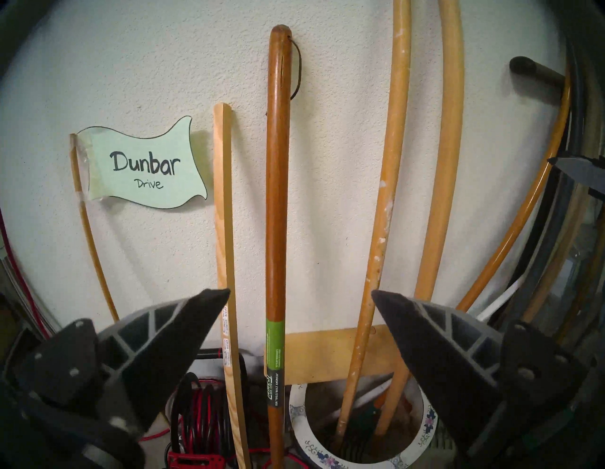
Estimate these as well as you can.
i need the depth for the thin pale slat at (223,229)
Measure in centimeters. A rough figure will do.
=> It's roughly 34 centimeters from the lens.
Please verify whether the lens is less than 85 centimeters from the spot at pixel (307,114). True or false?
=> True.
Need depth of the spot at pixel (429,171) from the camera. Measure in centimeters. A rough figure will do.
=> About 42 centimeters from the camera.
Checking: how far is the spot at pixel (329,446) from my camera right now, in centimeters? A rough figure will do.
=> 55 centimeters.
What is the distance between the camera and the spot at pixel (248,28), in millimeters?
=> Roughly 280 millimeters from the viewpoint.
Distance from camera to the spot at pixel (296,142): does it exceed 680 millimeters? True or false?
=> False.
